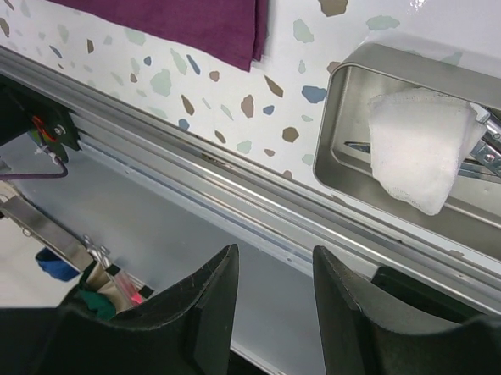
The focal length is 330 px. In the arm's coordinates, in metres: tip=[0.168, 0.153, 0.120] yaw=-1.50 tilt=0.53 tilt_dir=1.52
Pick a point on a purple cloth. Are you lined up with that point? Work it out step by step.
Purple cloth: at (226, 29)
Spot straight below the gripper: (362, 126)
Gap right in the picture ≈ -0.098 m
Gap up in the picture ≈ 0.045 m
Picture right, in the arm's axes = (cos(yaw), sin(yaw)) = (cos(-1.50), sin(-1.50)) = (0.071, -0.997)
Picture up, in the arm's axes = (-sin(yaw), cos(yaw)) = (0.997, 0.071)
Move = gap right · picture right + gap up · picture up = -0.098 · (0.071, -0.997) + 0.045 · (0.997, 0.071) = (0.038, 0.101) m
Target = tip + move = (0.168, 0.153) + (0.038, 0.101) = (0.206, 0.254) m
Length of the move = √(0.038² + 0.101²) = 0.108 m
Lined up (within 0.02 m)? 0.108 ≥ 0.02, so no
